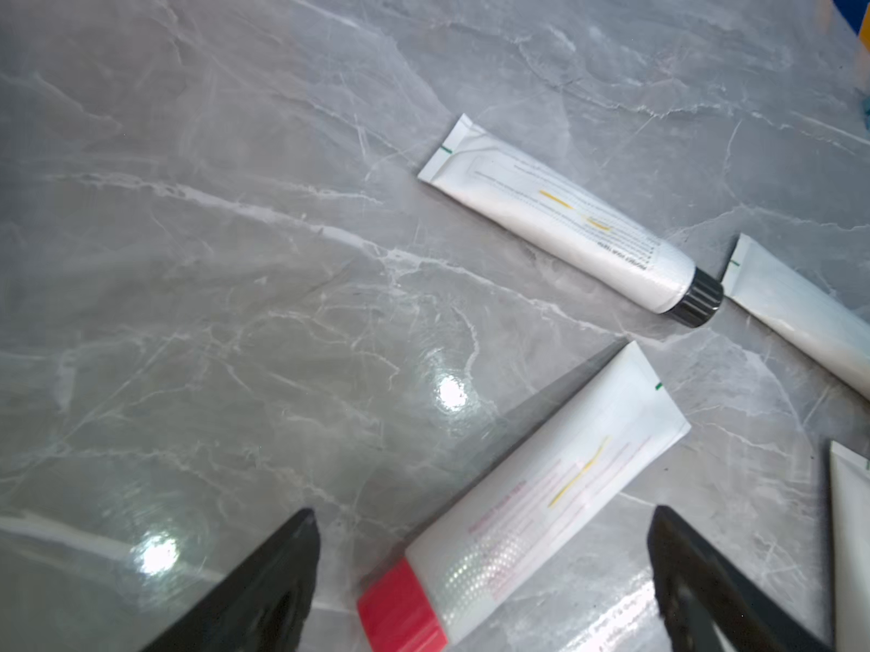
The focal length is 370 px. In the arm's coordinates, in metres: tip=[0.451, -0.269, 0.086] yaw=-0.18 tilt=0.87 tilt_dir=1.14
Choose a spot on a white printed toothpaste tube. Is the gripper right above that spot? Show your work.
White printed toothpaste tube: pixel (478, 553)
Where the gripper would land: (454, 510)
Offset right in the image ≈ 0.006 m
Offset up in the image ≈ -0.011 m
Image right, in the arm's axes = (cos(yaw), sin(yaw)) = (cos(-0.18), sin(-0.18)) = (0.984, -0.179)
Image up, in the arm's axes = (-sin(yaw), cos(yaw)) = (0.179, 0.984)
Move = offset right × image right + offset up × image up = 0.006 × (0.984, -0.179) + (-0.011) × (0.179, 0.984) = (0.004, -0.012) m
New position = tip + move = (0.451, -0.269) + (0.004, -0.012) = (0.455, -0.281) m
Distance to move = √(0.004² + (-0.012)²) = 0.013 m
Lined up (within 0.02 m)? 0.013 < 0.02, so yes
